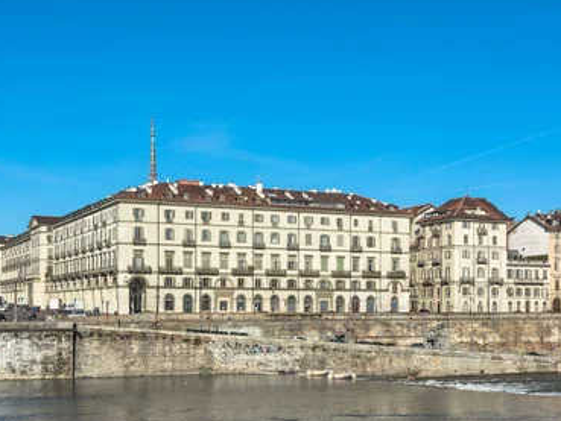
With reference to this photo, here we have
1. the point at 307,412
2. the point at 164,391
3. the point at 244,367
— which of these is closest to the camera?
the point at 307,412

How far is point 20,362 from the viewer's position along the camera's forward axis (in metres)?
67.1

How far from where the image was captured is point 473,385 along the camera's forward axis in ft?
224

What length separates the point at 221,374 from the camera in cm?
7166

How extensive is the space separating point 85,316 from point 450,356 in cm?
3154

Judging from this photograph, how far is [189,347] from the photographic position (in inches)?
2815

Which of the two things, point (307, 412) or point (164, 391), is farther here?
point (164, 391)

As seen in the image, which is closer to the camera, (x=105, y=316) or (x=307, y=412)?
(x=307, y=412)

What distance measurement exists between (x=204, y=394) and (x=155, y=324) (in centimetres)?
1911

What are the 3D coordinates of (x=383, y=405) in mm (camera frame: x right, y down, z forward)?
(6248, 11775, 54293)

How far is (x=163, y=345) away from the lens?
70.8 meters

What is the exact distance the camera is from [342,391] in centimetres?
6204

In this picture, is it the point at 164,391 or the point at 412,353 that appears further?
the point at 412,353

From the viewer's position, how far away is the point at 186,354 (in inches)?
2807

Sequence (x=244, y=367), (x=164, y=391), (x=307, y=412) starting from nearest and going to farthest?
(x=307, y=412)
(x=164, y=391)
(x=244, y=367)

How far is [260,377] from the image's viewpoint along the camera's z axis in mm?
70789

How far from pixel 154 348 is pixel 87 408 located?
19275mm

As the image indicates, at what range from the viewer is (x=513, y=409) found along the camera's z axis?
52820 mm

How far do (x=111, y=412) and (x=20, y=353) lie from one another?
806 inches

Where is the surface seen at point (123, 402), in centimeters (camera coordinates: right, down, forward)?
(-928, 1138, 5386)

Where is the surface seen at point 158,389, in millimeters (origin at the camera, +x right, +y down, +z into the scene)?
(-8158, 12059, 60869)

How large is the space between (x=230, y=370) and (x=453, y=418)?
2731 centimetres

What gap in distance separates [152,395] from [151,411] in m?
7.24
